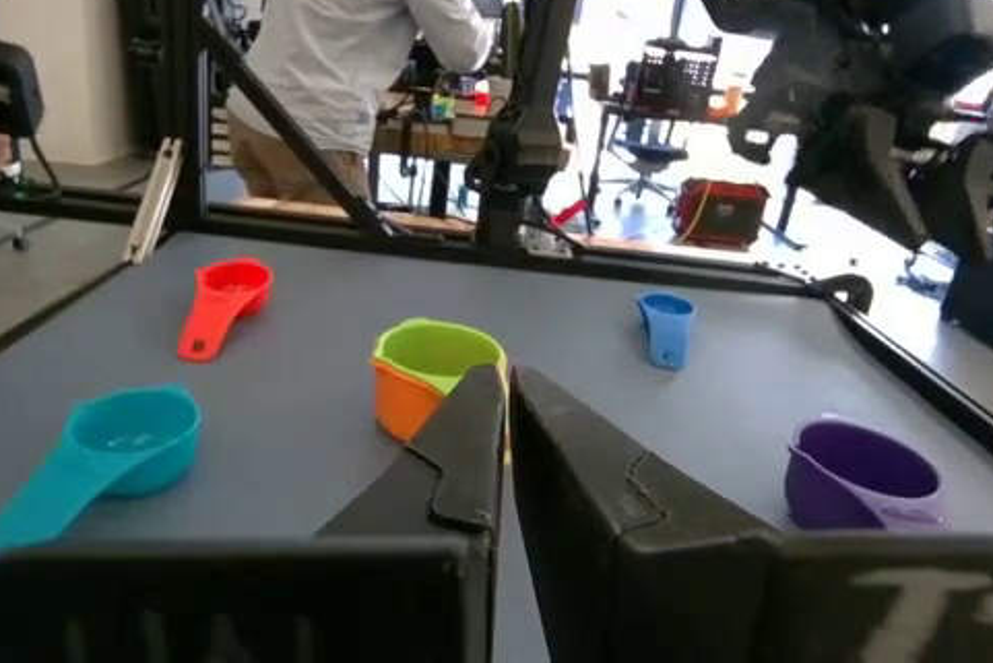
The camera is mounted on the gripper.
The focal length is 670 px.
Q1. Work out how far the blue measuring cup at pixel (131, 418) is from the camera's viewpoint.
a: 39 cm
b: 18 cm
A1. a

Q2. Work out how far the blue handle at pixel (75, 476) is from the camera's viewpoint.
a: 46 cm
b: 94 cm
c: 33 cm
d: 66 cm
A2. c

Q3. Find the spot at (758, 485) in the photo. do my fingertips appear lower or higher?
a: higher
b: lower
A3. a

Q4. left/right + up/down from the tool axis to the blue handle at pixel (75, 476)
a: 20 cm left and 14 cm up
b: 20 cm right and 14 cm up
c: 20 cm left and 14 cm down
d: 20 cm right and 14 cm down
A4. c

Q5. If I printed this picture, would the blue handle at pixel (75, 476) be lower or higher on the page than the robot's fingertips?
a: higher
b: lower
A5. b

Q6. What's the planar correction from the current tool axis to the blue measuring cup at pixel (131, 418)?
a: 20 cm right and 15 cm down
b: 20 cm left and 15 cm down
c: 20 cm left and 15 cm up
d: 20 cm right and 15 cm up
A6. b

